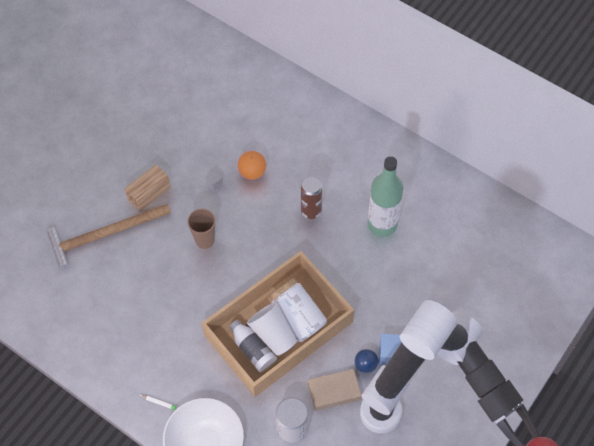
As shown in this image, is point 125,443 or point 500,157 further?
point 125,443

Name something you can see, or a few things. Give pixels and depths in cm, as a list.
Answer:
- cup [272, 328]: 239.5 cm
- bottle [385, 200]: 247.9 cm

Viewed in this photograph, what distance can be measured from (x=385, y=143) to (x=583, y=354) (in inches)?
44.74

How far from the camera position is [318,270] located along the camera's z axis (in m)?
2.519

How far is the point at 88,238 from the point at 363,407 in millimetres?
804

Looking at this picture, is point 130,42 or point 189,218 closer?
point 189,218

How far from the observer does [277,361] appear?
98.04 inches

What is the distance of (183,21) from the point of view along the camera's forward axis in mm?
2966

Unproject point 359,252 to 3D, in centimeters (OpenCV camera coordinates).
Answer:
(15.7, 7.3, 262.5)

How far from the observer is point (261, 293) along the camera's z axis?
100.74 inches

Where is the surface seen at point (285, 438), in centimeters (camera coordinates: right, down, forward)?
(-2.6, 48.9, 238.4)

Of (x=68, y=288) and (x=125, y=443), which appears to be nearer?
(x=68, y=288)

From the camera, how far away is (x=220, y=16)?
9.687 feet

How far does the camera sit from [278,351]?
7.923 ft

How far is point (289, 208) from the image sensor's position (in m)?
2.684

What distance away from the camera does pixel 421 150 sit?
276.1 cm

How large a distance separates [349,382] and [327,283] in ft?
0.786

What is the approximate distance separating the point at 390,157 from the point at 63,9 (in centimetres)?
115.1
